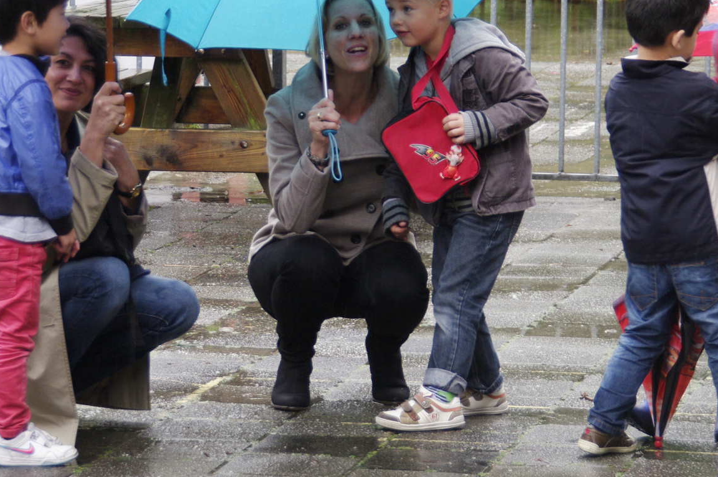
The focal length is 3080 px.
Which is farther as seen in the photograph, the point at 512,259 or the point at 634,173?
the point at 512,259

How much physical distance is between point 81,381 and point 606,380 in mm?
1582

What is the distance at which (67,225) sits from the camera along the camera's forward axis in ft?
27.2

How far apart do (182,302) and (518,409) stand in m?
1.15

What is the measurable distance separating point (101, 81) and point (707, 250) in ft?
6.23

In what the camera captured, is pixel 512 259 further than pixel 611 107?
Yes

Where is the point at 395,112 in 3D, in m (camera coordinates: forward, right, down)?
(9.48, 0.11, -0.39)

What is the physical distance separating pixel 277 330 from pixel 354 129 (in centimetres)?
131

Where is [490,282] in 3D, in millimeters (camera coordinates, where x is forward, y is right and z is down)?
(9081, 389, 130)

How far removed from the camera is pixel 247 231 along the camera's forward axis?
15098 millimetres

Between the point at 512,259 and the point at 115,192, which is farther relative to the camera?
the point at 512,259

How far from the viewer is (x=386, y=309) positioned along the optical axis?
9353 mm

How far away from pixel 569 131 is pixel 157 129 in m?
5.94

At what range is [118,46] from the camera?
1485 cm

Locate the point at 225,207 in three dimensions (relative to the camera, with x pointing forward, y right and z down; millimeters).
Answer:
(16358, -706, -167)

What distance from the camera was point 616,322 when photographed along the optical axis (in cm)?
1170

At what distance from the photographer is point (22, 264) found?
8195mm

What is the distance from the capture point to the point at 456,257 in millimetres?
9021

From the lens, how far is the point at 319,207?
365 inches

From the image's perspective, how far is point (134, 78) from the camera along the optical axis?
1555 centimetres

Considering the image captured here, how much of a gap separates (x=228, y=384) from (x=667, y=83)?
2.54 m
